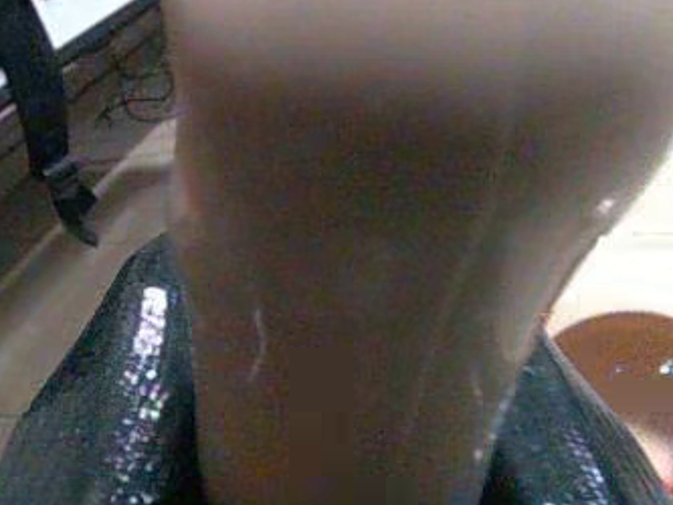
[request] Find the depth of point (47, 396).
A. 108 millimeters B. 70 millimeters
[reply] B
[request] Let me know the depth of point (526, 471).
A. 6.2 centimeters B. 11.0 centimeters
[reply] A
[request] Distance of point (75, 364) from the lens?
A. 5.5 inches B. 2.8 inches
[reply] B
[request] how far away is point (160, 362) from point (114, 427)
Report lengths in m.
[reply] 0.006 meters
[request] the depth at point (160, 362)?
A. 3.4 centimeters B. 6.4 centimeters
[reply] B
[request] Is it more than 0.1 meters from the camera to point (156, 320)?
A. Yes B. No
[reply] B
